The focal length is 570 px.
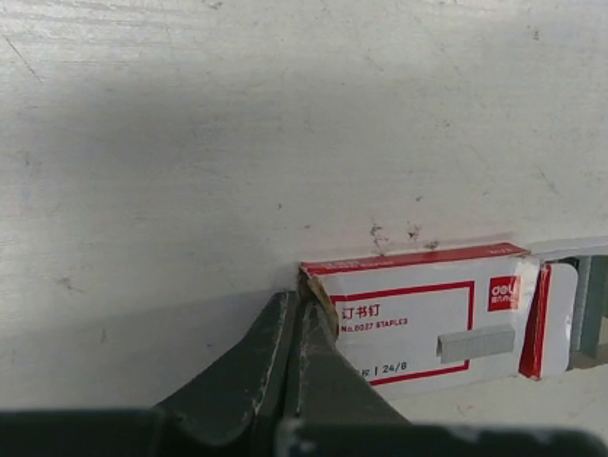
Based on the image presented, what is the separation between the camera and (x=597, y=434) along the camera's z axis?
205 millimetres

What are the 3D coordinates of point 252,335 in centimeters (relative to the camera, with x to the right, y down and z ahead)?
(-1.0, 2.1, 11.1)

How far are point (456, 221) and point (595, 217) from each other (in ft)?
0.173

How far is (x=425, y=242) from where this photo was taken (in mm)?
161

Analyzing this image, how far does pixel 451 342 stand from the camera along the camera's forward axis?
0.511 ft

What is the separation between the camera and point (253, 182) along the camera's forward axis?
0.464 feet

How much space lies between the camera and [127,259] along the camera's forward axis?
0.135 m

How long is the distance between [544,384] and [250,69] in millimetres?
142

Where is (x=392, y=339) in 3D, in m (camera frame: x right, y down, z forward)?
(0.023, 0.029, 0.150)

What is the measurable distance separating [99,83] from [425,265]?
0.090 m

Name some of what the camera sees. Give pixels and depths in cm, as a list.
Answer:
- red-and-white cardboard staple box (413,319): 15.1 cm

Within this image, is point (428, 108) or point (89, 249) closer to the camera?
point (89, 249)

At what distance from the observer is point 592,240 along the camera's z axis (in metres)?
0.182

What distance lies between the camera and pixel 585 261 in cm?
17.5

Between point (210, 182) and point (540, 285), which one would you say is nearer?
point (210, 182)

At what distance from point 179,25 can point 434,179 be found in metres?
0.077

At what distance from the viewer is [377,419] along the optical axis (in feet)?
0.241

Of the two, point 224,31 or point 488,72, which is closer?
point 224,31
